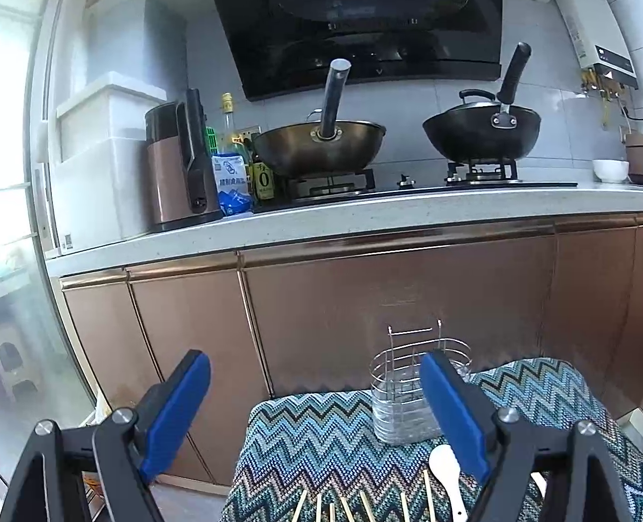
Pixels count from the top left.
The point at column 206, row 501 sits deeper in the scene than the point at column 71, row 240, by 16.7 cm.
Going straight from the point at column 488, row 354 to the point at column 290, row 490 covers 42.9 cm.
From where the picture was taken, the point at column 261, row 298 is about 51.8 cm away.
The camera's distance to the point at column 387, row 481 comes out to 32.8 cm.
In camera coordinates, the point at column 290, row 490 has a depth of 33.2 cm.
